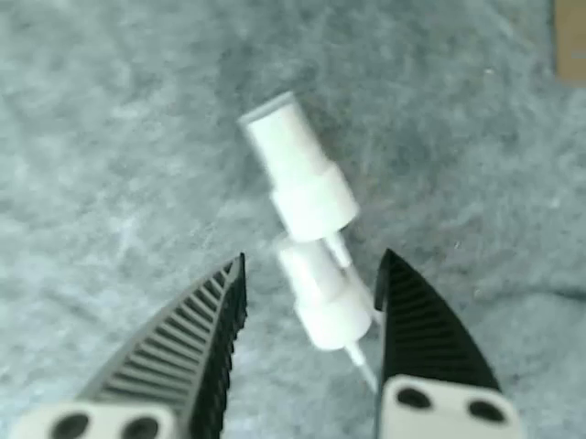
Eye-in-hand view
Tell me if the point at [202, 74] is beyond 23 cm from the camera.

No.

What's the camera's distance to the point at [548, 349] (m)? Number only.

0.170

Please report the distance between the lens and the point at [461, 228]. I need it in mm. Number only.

147

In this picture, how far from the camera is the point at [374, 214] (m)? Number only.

0.145

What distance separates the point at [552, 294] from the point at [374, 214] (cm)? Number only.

7.8

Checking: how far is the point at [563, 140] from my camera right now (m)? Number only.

0.132

